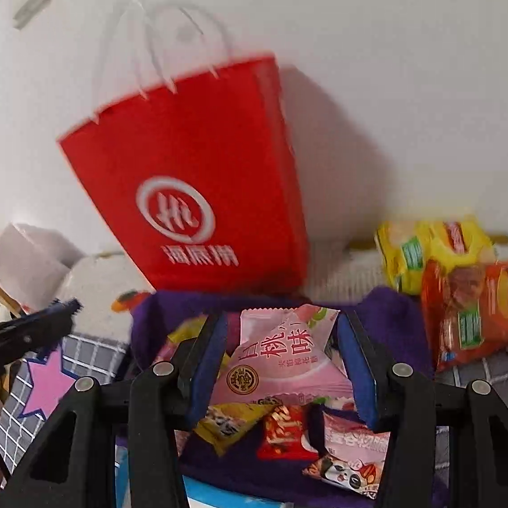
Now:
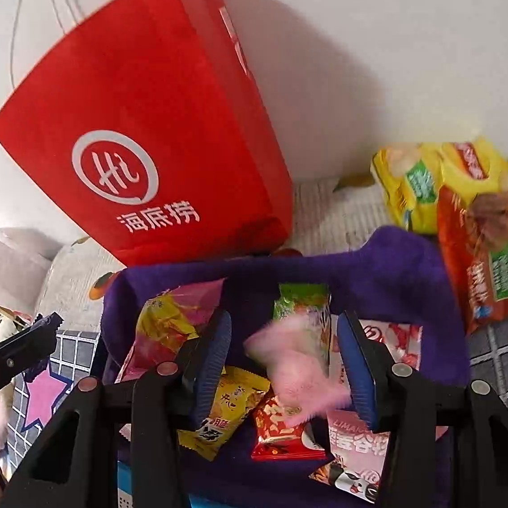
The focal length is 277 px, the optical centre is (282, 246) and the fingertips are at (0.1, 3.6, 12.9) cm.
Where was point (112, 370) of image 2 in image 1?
[134, 374]
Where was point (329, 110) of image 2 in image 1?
[347, 185]
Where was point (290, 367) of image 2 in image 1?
[297, 382]
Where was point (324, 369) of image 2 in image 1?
[323, 386]
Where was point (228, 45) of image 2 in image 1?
[282, 128]
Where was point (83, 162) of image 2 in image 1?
[148, 199]
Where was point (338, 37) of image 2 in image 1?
[364, 124]
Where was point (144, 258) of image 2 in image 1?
[176, 285]
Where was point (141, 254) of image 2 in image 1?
[174, 281]
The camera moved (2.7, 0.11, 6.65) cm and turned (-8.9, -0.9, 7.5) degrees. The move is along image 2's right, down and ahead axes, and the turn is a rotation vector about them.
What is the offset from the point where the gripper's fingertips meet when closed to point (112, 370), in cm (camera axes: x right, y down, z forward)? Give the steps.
In image 1: (134, 374)
Lens distortion: too large to triangulate
Depth ≈ 23.1 cm
Right of the camera ≈ -18.1 cm
Down from the camera ≈ 13.2 cm
Offset = (right, down, depth) - fingertips = (-18.1, 13.2, 23.1) - (0.1, 3.6, 12.9) = (-18.2, 9.6, 10.2) cm
Would closing now pinch that exact spot? no
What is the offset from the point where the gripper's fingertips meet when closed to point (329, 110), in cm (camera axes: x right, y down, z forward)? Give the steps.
In image 1: (347, 185)
Lens distortion: too large to triangulate
Depth ≈ 27.3 cm
Right of the camera ≈ 5.0 cm
Down from the camera ≈ -14.8 cm
Offset = (right, down, depth) - fingertips = (5.0, -14.8, 27.3) - (0.1, 3.6, 12.9) = (4.9, -18.4, 14.4) cm
Would closing now pinch that exact spot? no
